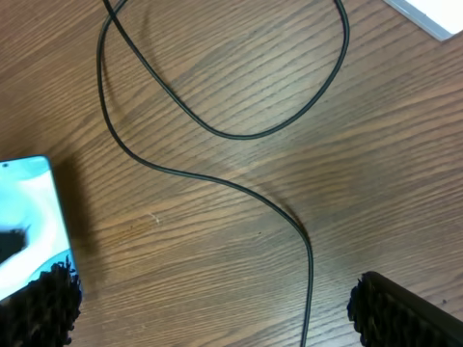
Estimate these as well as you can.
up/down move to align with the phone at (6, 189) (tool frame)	6.7 centimeters down
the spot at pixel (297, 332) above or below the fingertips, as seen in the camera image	Below
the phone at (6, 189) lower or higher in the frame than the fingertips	Higher
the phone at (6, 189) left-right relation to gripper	Left
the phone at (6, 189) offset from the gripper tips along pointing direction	18.9 centimeters
